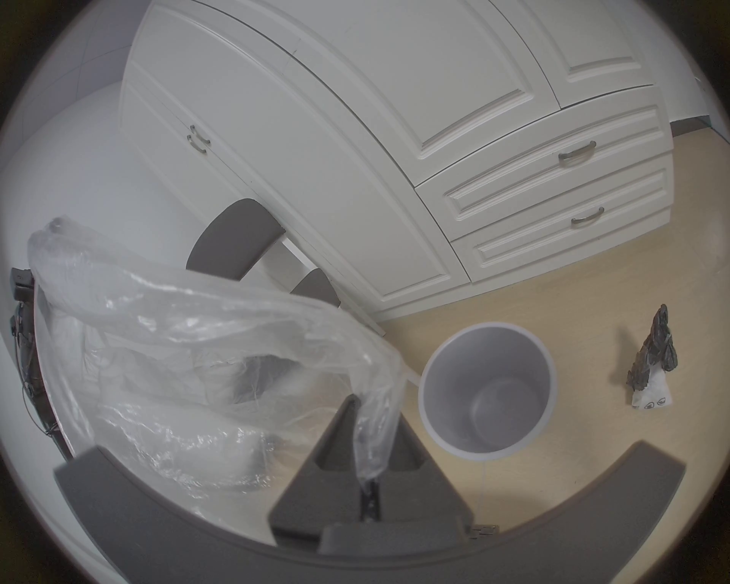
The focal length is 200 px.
**Question:** Tell me: the surface at (483,143) or the surface at (526,283), which is nearer the camera?
**Answer:** the surface at (483,143)

**Question:** Figure out the depth difference between the surface at (380,306) and the closer surface at (247,216)
Round it.
**Answer:** approx. 11in

**Question:** What's the difference between how far the surface at (397,341) is and how far the surface at (367,153) is from the camera? Round it.
**Answer:** approx. 15in

**Question:** Does the surface at (245,162) fall at a range of less than 30in from the camera?
**Answer:** yes

